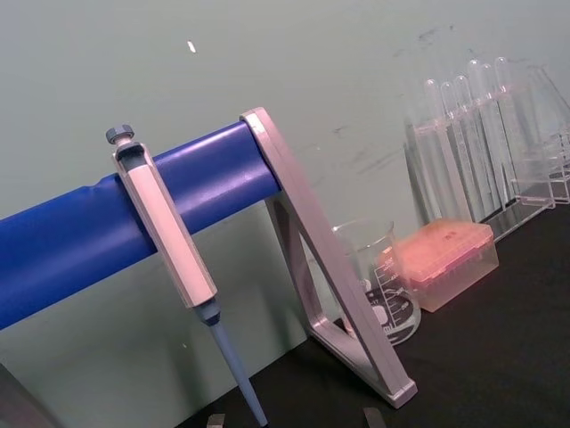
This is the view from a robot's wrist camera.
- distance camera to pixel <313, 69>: 48 cm
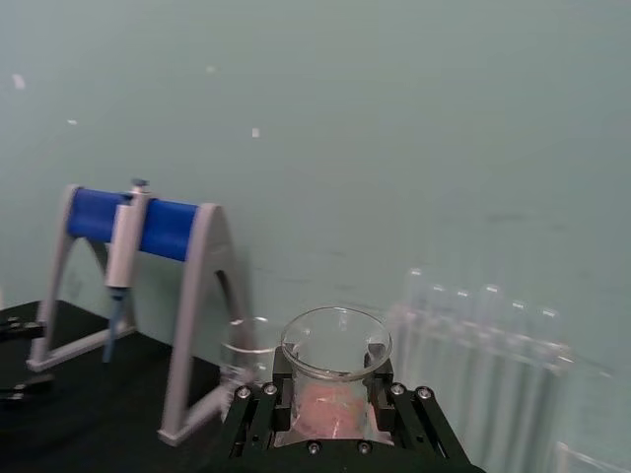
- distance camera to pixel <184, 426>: 45 cm
